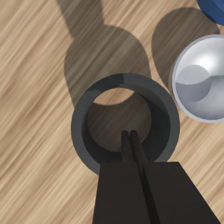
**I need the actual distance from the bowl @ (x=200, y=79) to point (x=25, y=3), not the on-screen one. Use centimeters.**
20.8 cm

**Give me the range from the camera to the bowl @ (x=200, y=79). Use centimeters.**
16.7 cm

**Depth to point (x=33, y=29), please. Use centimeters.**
15.4 cm

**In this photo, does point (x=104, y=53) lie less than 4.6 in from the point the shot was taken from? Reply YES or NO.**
NO

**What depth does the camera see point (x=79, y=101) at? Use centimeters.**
11.7 cm

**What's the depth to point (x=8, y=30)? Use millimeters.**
152 mm

